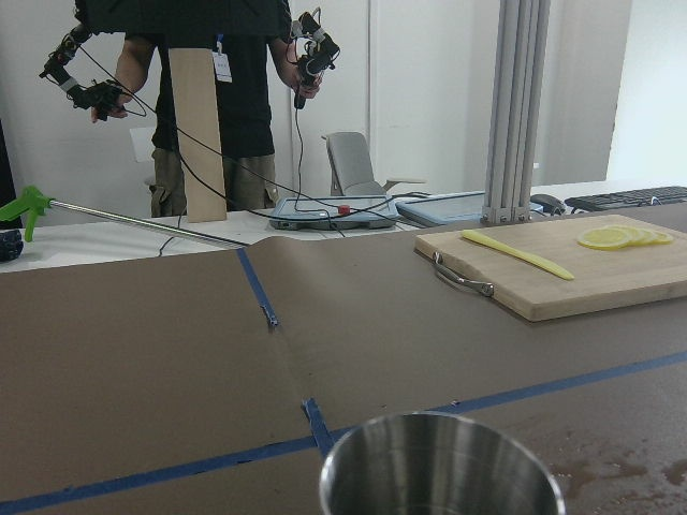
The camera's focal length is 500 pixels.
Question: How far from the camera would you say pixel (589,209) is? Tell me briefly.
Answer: The depth is 127.6 centimeters.

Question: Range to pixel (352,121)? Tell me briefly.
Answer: Looks like 260.1 centimeters.

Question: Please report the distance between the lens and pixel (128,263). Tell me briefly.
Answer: The camera is 60.4 centimeters from pixel (128,263).

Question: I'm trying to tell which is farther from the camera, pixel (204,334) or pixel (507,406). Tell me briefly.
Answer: The more distant is pixel (204,334).

